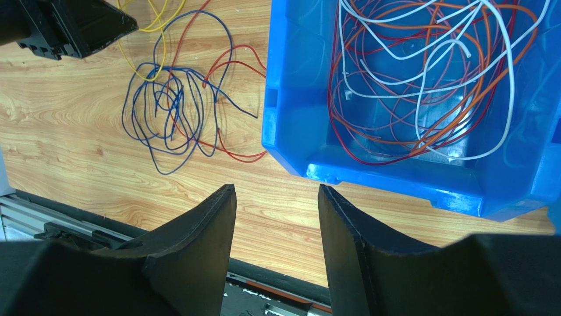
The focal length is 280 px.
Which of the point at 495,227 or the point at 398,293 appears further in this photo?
the point at 495,227

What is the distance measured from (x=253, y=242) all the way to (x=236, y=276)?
0.266 ft

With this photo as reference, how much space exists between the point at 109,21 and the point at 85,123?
0.23 m

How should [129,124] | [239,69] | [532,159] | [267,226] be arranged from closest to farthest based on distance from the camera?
[532,159] < [239,69] < [267,226] < [129,124]

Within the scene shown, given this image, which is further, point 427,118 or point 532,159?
point 427,118

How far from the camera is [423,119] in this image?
235 mm

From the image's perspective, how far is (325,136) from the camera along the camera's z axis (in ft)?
0.88

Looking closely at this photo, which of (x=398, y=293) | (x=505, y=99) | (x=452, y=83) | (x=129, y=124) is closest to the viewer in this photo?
(x=398, y=293)

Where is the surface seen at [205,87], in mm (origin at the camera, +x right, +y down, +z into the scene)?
(-84, -82, 334)

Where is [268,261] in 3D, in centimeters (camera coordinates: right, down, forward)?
(-1.0, 12.8, 34.4)

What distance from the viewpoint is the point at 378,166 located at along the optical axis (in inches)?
8.95

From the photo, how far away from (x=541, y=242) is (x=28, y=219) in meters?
0.83

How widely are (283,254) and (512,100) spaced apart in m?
0.26

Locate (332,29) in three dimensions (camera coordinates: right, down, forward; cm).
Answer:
(4.6, -10.6, 23.4)

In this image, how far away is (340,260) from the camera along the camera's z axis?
93 mm

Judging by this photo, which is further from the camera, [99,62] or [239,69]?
[99,62]

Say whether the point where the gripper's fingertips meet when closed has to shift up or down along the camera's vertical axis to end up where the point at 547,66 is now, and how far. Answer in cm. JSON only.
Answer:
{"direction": "up", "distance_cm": 6.1}

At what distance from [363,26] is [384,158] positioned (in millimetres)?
113

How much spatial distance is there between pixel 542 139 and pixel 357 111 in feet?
0.47

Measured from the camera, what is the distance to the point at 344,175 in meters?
0.22

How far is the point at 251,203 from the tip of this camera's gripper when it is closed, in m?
0.20

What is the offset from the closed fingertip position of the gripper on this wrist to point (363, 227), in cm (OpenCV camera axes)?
(2.7, 0.4, -6.3)

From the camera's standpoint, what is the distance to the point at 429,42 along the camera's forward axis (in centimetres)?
21.7

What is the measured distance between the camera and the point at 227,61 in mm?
314

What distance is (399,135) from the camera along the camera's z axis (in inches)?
9.72

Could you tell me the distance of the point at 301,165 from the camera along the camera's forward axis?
0.741 feet

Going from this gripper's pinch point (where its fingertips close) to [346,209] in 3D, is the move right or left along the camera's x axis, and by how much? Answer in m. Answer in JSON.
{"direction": "right", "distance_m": 0.027}
